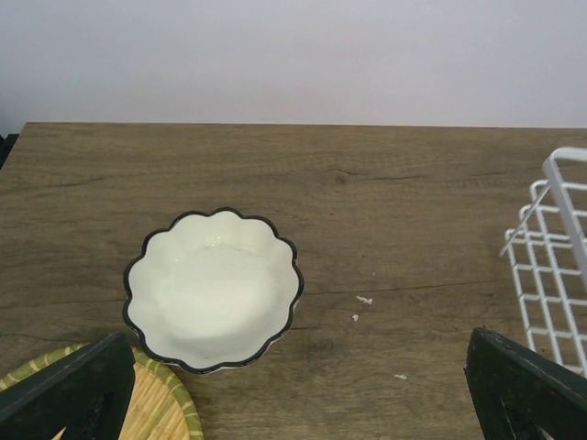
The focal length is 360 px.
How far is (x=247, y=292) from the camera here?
1.045 ft

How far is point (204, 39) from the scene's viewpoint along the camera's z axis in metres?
0.36

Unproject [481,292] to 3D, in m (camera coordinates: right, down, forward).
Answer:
(0.176, 0.067, 0.342)

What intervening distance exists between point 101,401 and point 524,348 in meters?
0.10

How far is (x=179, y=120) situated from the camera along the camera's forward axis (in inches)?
17.53

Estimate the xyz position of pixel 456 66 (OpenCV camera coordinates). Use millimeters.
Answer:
(179, -177, 401)

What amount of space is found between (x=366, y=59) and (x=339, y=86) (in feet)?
0.14

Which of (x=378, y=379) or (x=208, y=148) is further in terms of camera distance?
(x=208, y=148)

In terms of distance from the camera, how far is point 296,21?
35.1cm

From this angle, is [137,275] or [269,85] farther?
[269,85]

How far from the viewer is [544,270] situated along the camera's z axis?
353mm

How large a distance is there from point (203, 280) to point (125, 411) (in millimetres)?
233

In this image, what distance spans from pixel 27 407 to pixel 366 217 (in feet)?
1.14

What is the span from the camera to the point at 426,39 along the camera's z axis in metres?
0.37

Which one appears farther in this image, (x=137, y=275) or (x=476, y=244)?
(x=476, y=244)

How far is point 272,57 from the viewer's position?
381mm

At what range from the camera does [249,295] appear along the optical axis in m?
0.32
